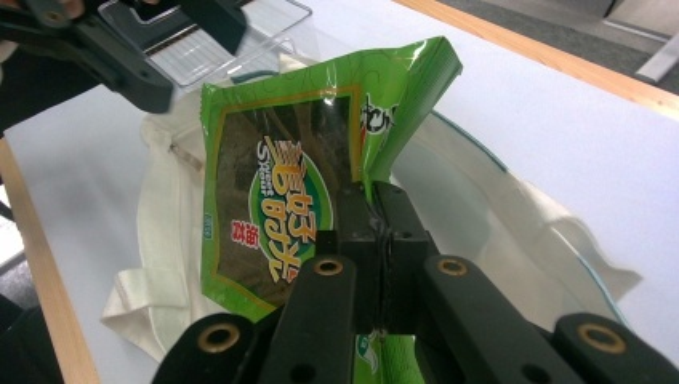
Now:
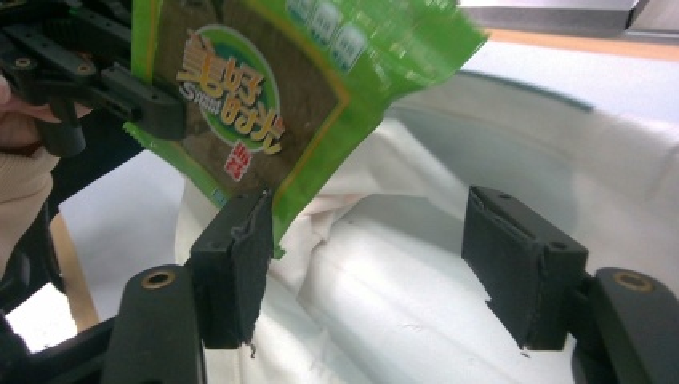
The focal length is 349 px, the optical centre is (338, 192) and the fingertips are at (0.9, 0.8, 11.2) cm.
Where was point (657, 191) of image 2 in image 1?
[535, 244]
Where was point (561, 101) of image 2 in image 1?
[489, 157]
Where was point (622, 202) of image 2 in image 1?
[515, 240]
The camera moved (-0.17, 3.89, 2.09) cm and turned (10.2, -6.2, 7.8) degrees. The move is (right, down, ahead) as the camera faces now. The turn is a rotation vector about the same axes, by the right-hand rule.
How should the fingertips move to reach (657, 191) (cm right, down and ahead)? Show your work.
Same point in image 1: (535, 244)
Lens distortion: small
Without the rotation = (535, 244) rotated by (-10.2, 6.2, -7.8) degrees = (608, 282)
Parallax in y = 282 - 191 = 91 px
Pixels from centre = 282 - 192 = 90 px
Depth = (focal length · move down - pixels from centre · move ahead) / parallax = (349 · 3.89 - 90 · 2.09) / 91 = (1357.61 - 188.1) / 91 = 1169.51 / 91 = 12.9 cm
Right of the camera = (x - centre x) · depth / focal length = (657 - 338) · 12.9 / 349 = 11.8 cm
Down from the camera = (y - centre y) · depth / focal length = (191 - 192) · 12.9 / 349 = 0.0 cm
From the fingertips = (right, down, depth) - fingertips = (11.8, 0.0, 12.9) - (0.9, 0.8, 11.2) = (10.9, -0.8, 1.7) cm
If I closed now, would that point be between the fingertips? no
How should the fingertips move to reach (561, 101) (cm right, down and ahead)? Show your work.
Same point in image 1: (489, 157)
Lens distortion: small
Without the rotation = (489, 157) rotated by (-10.2, 6.2, -7.8) degrees = (533, 195)
Parallax in y = 195 - 101 = 94 px
Pixels from centre = 195 - 192 = 3 px
Depth = (focal length · move down - pixels from centre · move ahead) / parallax = (349 · 3.89 - 3 · 2.09) / 94 = (1357.61 - 6.27) / 94 = 1351.34 / 94 = 14.4 cm
Right of the camera = (x - centre x) · depth / focal length = (561 - 338) · 14.4 / 349 = 9.2 cm
Down from the camera = (y - centre y) · depth / focal length = (101 - 192) · 14.4 / 349 = -3.8 cm
From the fingertips = (right, down, depth) - fingertips = (9.2, -3.8, 14.4) - (0.9, 0.8, 11.2) = (8.3, -4.6, 3.2) cm
If I closed now, would that point be between the fingertips? no
